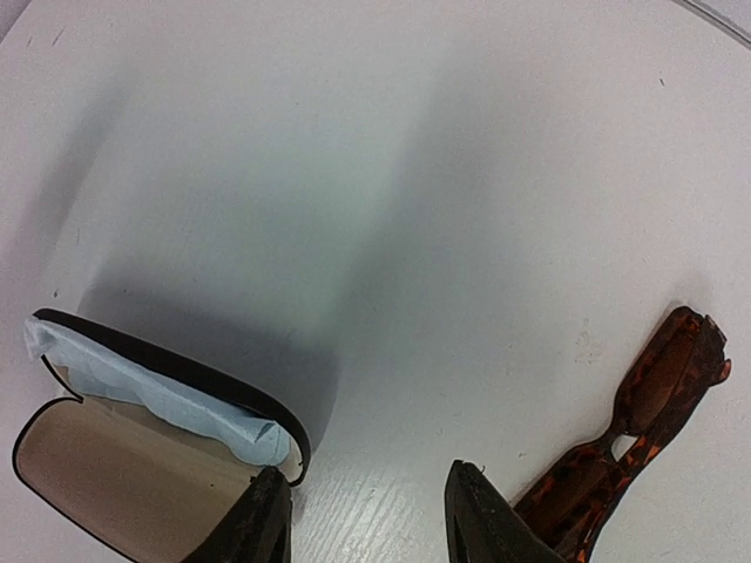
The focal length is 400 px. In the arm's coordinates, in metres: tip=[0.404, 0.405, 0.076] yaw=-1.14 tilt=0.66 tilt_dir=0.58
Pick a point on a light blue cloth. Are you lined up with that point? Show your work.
Light blue cloth: pixel (254, 442)
Where the gripper would land, going straight down: (389, 432)
Gap right in the image ≈ -0.043 m
Gap up in the image ≈ 0.003 m
Image right, in the arm's axes = (cos(yaw), sin(yaw)) = (cos(-1.14), sin(-1.14)) = (0.418, -0.909)
Image up, in the arm's axes = (-sin(yaw), cos(yaw)) = (0.909, 0.418)
Move = gap right × image right + gap up × image up = -0.043 × (0.418, -0.909) + 0.003 × (0.909, 0.418) = (-0.015, 0.040) m
Goal = tip + move = (0.404, 0.405) + (-0.015, 0.040) = (0.389, 0.445) m
Distance to move = √((-0.015)² + 0.040²) = 0.043 m
Lined up (within 0.02 m)? 0.043 ≥ 0.02, so no
